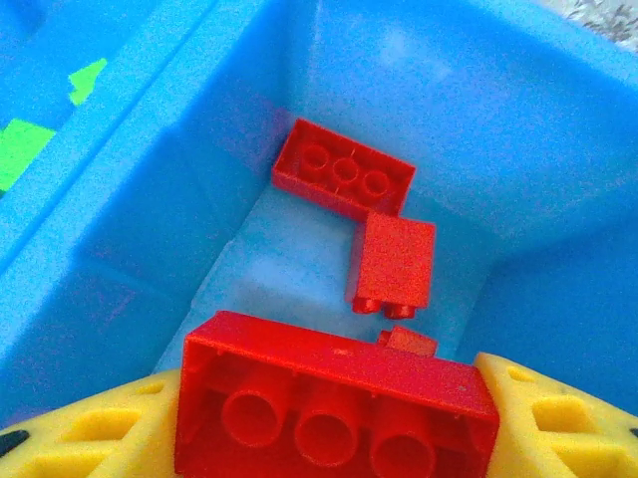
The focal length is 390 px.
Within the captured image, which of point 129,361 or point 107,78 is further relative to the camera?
point 129,361

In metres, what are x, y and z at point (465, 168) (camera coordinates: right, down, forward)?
(0.066, -0.032, 0.178)

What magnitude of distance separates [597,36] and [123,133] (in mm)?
132

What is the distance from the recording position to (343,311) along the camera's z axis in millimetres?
193

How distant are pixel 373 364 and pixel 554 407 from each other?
34 mm

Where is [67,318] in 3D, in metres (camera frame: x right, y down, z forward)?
(-0.061, 0.019, 0.092)

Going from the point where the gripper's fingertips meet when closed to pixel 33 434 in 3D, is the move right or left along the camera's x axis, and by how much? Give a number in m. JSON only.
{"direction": "left", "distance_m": 0.048}

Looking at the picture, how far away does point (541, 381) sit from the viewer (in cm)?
8.0

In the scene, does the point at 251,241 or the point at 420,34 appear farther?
the point at 251,241

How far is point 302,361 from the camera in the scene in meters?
0.077

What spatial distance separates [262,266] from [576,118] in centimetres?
14.2

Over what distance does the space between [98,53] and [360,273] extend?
0.613 ft

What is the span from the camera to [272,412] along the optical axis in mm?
82

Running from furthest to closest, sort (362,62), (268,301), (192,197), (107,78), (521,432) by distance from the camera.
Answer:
(268,301) > (362,62) > (192,197) > (107,78) > (521,432)

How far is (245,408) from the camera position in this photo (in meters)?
0.081

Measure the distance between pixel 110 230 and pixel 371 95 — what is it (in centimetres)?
11.8

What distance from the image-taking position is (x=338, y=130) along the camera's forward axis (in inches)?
7.79

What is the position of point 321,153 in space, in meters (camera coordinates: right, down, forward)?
(0.001, -0.042, 0.191)

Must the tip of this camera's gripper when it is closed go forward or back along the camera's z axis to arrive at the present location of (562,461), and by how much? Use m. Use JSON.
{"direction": "back", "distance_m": 0.037}

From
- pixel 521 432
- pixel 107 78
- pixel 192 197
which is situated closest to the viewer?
pixel 521 432

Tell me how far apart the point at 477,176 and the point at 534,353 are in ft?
0.265

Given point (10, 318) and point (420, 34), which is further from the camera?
point (420, 34)

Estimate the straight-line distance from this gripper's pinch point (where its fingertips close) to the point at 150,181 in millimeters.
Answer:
67

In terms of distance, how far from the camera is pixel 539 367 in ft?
0.431

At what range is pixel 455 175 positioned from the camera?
18.6cm

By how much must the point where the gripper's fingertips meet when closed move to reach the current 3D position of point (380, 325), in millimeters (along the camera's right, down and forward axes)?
(29, 7, 100)

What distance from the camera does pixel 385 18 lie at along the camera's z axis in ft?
0.424
